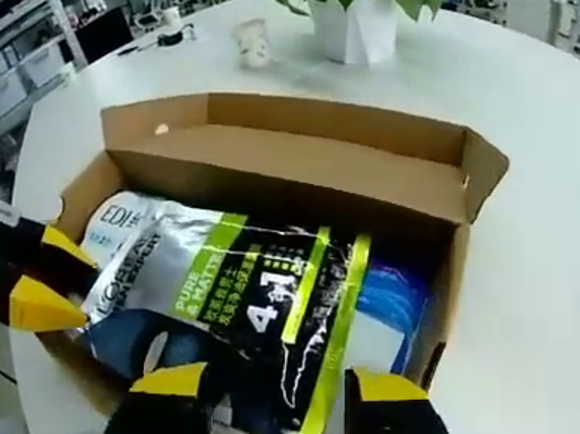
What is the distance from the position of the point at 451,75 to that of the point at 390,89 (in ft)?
0.41

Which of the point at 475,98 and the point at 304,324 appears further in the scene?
the point at 475,98

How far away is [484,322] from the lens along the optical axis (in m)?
0.18

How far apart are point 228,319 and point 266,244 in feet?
0.16

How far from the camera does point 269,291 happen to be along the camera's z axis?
6.17 inches

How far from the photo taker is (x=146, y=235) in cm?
19.8

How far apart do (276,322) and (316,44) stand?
1.950ft

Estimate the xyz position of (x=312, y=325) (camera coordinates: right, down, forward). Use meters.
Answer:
(0.011, 0.051, 0.141)

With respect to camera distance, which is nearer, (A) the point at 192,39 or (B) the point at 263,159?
(B) the point at 263,159

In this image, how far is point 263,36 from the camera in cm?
50.2

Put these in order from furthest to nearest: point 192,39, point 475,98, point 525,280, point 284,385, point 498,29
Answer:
point 192,39 > point 498,29 > point 475,98 > point 525,280 > point 284,385

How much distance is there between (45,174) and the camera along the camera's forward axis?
0.44 m

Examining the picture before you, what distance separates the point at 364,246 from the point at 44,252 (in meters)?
0.20

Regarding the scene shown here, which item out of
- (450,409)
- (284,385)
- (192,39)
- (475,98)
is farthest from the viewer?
(192,39)

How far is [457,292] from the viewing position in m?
0.11

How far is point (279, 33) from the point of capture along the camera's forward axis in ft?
2.20

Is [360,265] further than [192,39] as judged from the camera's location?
No

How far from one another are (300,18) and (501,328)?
0.87 m

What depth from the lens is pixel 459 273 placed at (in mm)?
118

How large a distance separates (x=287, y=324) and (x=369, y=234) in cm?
6.7

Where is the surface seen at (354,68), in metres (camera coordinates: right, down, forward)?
(0.107, -0.243, 0.468)

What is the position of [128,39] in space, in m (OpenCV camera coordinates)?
(-1.238, -1.393, 1.938)

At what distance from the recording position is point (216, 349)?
5.46 inches
